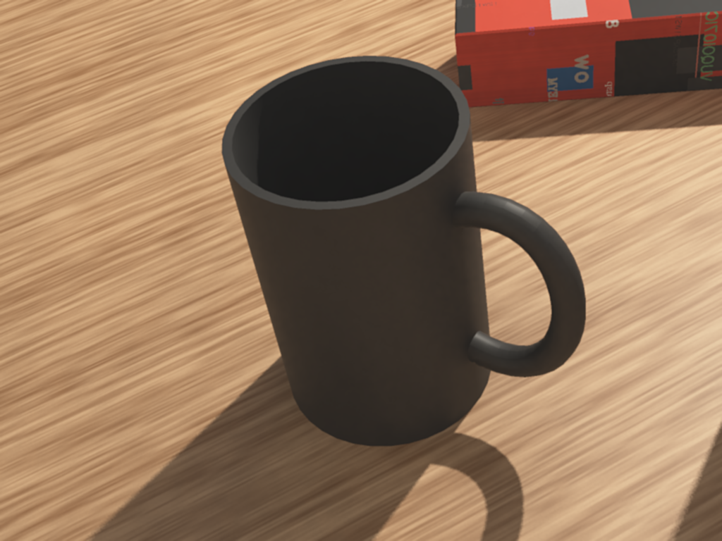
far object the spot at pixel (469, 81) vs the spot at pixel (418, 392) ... the spot at pixel (469, 81)
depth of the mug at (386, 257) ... 29.1 centimetres
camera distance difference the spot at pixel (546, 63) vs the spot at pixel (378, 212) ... 17.4 centimetres
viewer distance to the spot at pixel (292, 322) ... 31.9 centimetres
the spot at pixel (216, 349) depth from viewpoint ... 39.0 centimetres
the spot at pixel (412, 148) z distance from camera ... 34.2 centimetres
